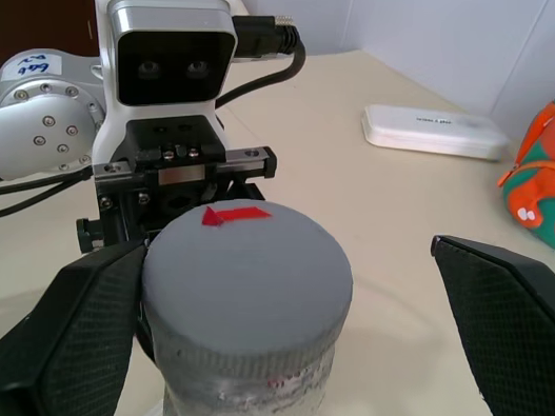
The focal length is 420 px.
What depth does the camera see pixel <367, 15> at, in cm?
88.2 centimetres from the camera.
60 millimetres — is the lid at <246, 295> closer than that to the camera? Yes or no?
No.
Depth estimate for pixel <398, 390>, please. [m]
I'd say 0.318 metres.
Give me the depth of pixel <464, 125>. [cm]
63.1 centimetres.
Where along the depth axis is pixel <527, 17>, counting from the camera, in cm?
Roughly 64.7 centimetres from the viewpoint.
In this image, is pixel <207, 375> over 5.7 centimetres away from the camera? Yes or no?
Yes.
